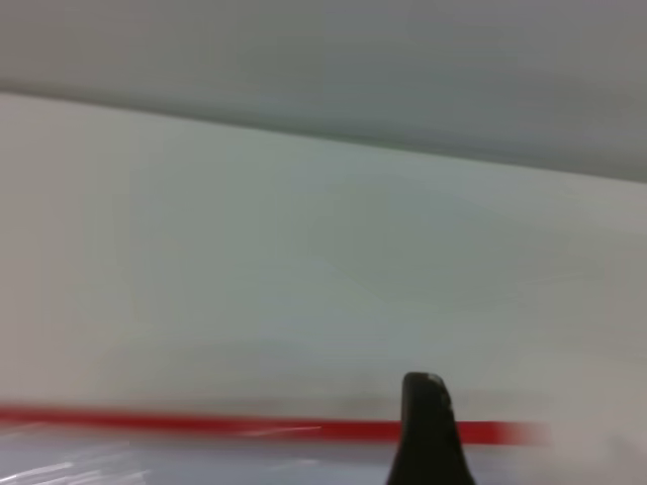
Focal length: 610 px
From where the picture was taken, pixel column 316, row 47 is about 38.4 cm away.
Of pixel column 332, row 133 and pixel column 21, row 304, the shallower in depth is pixel column 21, row 304.
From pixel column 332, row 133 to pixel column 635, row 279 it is 22.3 cm.
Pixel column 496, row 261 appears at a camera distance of 33.2 cm.
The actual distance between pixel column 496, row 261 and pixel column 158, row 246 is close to 18.4 cm.
